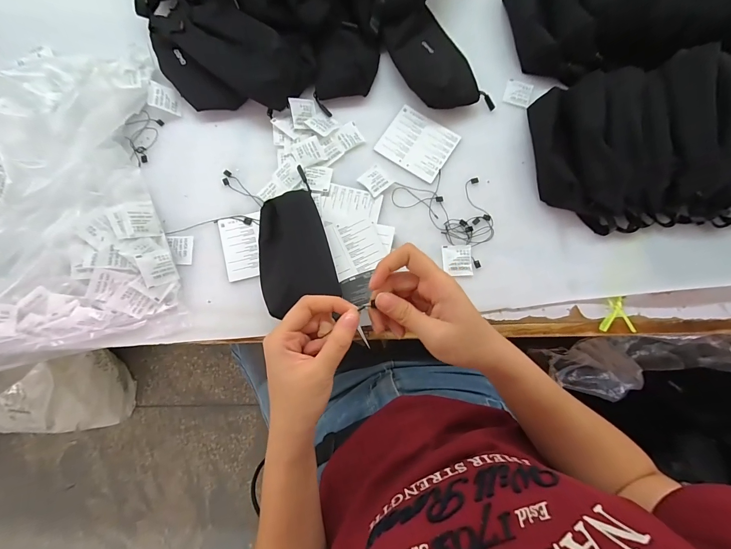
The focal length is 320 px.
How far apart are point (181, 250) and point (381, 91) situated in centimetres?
37.8

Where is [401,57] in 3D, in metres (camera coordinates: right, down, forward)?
(0.052, -0.318, 0.470)

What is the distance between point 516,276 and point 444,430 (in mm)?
239

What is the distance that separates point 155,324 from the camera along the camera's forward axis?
0.420 m

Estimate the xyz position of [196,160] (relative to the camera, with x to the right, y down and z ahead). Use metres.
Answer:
(-0.249, -0.168, 0.471)

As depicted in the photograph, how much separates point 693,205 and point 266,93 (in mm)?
595

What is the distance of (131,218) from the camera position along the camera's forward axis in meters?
0.407

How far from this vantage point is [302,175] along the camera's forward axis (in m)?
0.450

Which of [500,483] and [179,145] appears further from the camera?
[179,145]

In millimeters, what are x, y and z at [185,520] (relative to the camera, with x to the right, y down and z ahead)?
(-608, 830, 1082)

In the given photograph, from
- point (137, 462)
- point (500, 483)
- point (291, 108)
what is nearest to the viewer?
point (500, 483)

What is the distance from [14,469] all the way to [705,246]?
2007mm

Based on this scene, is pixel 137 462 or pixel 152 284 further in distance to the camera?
pixel 137 462

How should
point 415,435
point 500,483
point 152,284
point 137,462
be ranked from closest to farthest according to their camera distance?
1. point 500,483
2. point 415,435
3. point 152,284
4. point 137,462

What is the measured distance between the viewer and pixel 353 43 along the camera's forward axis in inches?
18.01

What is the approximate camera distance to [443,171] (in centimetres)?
46.9

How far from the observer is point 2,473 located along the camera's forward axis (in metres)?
1.148

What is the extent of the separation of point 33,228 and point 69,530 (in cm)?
130.6

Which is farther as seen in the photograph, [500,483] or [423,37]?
[423,37]

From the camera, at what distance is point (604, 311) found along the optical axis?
43.3 centimetres

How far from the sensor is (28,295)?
1.223ft

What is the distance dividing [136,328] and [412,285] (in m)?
0.382

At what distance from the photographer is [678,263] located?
0.436 m
